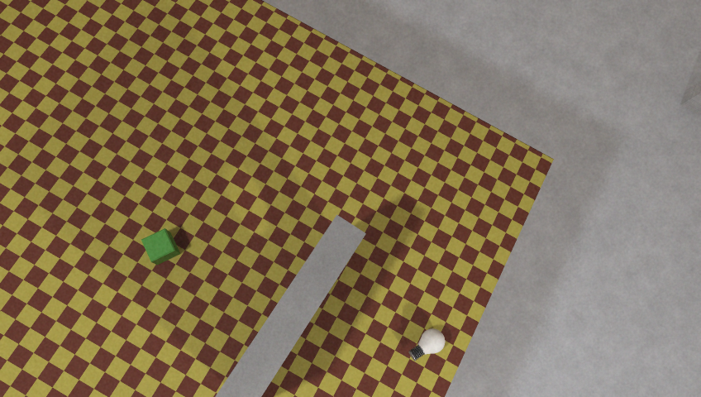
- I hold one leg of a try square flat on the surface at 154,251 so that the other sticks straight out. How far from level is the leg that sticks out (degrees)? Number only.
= 90
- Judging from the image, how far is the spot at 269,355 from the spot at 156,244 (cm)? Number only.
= 18.5
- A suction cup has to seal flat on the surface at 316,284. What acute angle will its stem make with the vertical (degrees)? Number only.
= 0
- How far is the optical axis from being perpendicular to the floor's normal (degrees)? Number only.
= 74
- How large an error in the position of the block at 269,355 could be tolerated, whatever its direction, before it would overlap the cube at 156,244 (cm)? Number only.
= 12.0
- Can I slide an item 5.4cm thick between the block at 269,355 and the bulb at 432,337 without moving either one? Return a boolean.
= True
